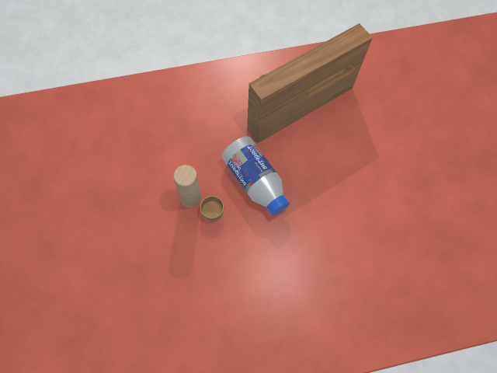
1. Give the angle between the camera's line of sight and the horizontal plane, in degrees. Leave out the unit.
68
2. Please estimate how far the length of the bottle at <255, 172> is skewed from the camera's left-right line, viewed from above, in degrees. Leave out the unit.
57
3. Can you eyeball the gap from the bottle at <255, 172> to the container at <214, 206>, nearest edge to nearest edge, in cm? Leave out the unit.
3.5
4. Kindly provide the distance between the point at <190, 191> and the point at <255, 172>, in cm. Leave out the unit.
9.1
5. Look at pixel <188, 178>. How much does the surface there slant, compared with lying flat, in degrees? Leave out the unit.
1
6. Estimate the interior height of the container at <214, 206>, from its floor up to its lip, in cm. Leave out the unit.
1.5
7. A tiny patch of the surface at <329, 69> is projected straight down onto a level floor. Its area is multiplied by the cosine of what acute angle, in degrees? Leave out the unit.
90
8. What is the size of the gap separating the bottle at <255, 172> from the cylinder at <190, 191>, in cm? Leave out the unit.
5.2
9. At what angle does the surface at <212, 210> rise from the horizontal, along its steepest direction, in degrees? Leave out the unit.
0
